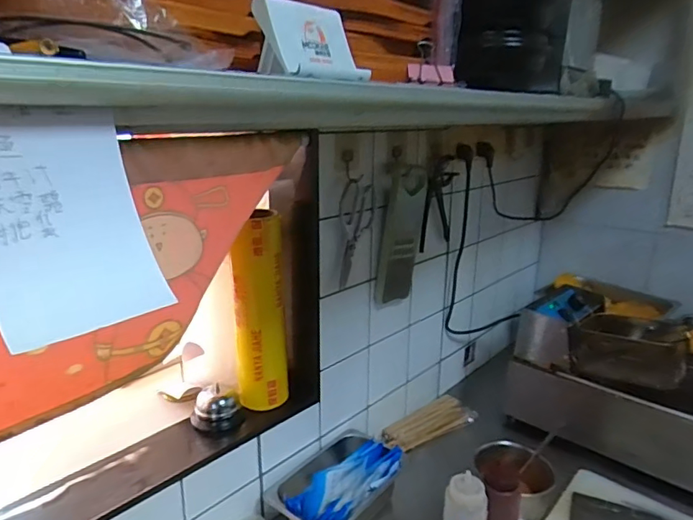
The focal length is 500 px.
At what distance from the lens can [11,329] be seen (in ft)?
0.734

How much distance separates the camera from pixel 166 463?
778 mm

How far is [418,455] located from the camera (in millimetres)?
1120

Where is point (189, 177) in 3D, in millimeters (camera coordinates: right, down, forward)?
(-219, -115, 695)

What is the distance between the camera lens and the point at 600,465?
106.7cm

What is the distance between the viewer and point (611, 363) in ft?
3.657

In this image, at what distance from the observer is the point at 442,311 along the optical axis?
1.265 m

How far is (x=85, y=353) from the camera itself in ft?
2.125

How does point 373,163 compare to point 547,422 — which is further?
point 547,422

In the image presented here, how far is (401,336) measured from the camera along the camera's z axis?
45.40 inches

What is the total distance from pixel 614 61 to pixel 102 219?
1.255 meters

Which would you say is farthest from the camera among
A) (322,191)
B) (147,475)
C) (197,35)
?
(322,191)

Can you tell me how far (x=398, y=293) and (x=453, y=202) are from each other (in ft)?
0.846

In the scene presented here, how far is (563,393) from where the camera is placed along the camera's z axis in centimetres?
112.5

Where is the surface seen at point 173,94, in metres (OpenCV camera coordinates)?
(-0.099, -0.095, 0.286)

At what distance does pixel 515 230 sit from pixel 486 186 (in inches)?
8.52

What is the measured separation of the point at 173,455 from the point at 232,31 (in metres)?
0.654

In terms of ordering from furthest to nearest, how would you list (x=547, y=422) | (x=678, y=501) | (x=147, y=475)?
1. (x=547, y=422)
2. (x=678, y=501)
3. (x=147, y=475)

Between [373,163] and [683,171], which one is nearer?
[373,163]

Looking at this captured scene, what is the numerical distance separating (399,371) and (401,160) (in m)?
0.492

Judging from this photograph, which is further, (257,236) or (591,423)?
(591,423)

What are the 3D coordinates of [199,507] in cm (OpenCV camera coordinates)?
(-23.9, 40.2, 80.9)

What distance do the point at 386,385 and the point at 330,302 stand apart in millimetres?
265
